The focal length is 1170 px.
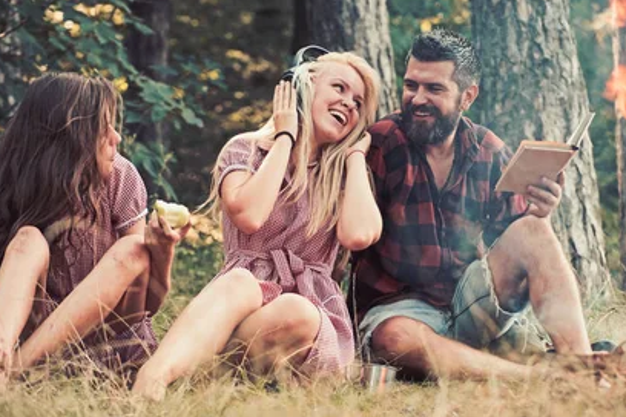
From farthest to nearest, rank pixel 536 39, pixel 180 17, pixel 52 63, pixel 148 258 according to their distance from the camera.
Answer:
1. pixel 180 17
2. pixel 52 63
3. pixel 536 39
4. pixel 148 258

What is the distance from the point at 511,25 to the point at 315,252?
2618 mm

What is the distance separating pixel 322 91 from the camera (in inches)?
186

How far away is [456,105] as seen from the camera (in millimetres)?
4918

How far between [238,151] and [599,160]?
1210 centimetres

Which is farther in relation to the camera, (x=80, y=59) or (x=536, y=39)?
(x=80, y=59)

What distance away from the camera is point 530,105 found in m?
6.58

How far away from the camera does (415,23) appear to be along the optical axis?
1489 centimetres

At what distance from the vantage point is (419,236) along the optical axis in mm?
4859

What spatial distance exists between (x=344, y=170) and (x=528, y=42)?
2.36m

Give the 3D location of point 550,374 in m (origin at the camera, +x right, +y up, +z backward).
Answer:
(0.81, -0.57, -3.99)

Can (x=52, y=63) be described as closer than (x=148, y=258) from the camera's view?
No

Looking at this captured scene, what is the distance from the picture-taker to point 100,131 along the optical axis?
4.54 metres

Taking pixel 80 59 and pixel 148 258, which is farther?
pixel 80 59

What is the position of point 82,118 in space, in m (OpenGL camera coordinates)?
(-0.89, 0.35, -4.52)

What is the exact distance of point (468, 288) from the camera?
187 inches

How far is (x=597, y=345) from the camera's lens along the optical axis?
494 cm

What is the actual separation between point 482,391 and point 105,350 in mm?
1412

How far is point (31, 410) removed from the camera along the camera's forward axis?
11.8 ft

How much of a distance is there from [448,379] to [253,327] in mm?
863

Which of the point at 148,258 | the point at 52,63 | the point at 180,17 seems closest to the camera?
the point at 148,258

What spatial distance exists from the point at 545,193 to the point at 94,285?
5.79 feet

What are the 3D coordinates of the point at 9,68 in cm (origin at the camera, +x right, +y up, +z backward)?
(-214, 99, -834)
